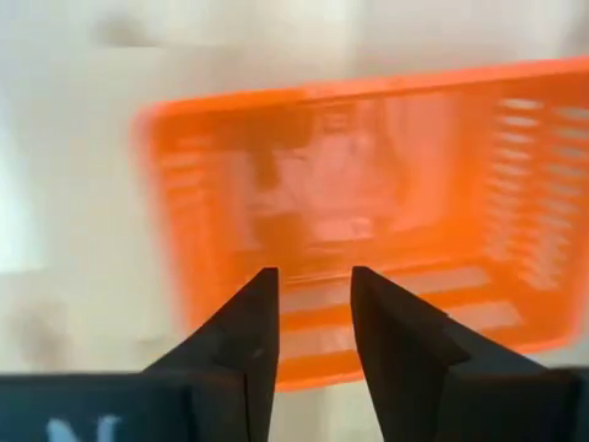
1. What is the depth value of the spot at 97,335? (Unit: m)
0.206 m
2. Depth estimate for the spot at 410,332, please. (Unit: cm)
7.0 cm
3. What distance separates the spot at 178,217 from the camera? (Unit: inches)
7.0 in
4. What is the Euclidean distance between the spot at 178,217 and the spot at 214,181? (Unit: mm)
24 mm
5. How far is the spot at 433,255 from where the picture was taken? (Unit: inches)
8.1 in
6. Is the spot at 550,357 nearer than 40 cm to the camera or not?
Yes
